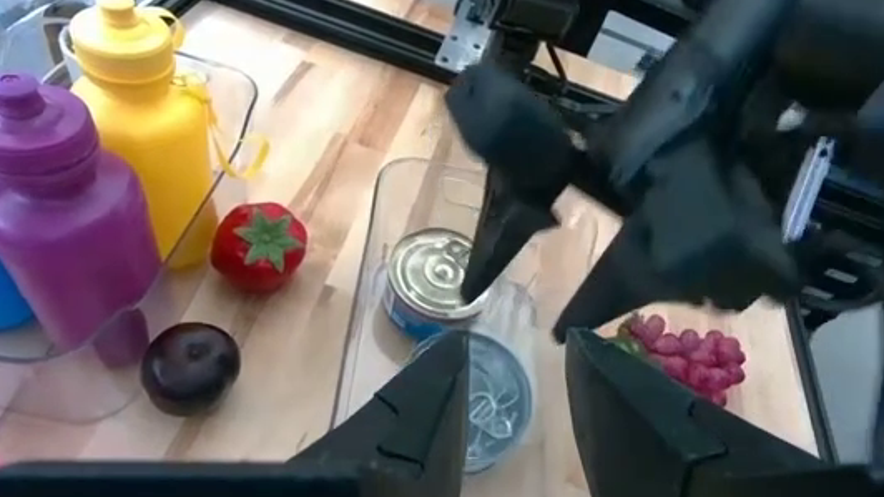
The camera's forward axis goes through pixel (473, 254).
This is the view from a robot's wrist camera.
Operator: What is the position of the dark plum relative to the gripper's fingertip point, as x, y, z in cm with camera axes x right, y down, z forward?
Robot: (-18.0, 4.8, 21.1)
